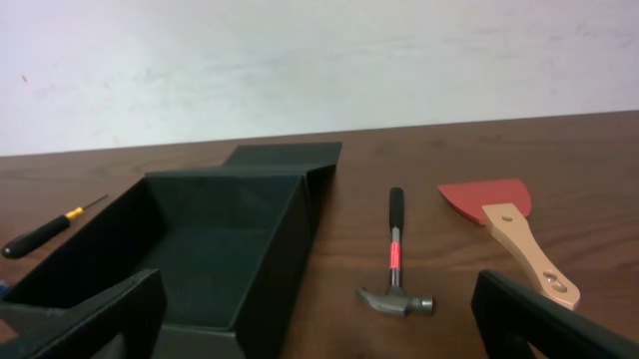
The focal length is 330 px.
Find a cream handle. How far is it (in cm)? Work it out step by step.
Pixel: (506, 225)
Opposite edges: (491, 205), (575, 308)
Size in pixels = sqrt((575 - 491)**2 + (308 - 205)**2) = 133 px
True size ~ 12.5 cm
Distance from the camera = focal length * true size / size in pixels = 330 * 12.5 / 133 = 31.0 cm
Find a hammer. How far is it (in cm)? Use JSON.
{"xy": [395, 303], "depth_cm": 26.9}
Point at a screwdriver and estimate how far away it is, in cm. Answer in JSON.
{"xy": [32, 239], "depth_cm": 41.6}
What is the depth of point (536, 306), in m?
0.072
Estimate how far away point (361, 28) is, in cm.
51.6
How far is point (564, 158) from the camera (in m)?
0.439
